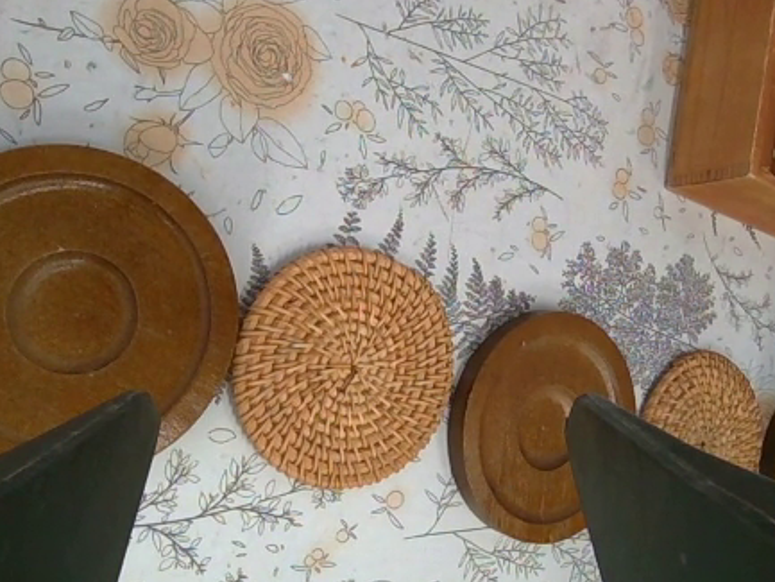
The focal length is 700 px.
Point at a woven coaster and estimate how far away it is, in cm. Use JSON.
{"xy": [342, 364], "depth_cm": 27.7}
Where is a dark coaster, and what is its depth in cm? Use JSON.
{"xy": [56, 282], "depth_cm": 22.6}
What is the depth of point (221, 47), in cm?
25.7
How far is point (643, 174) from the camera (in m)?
0.367
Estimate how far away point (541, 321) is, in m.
0.321
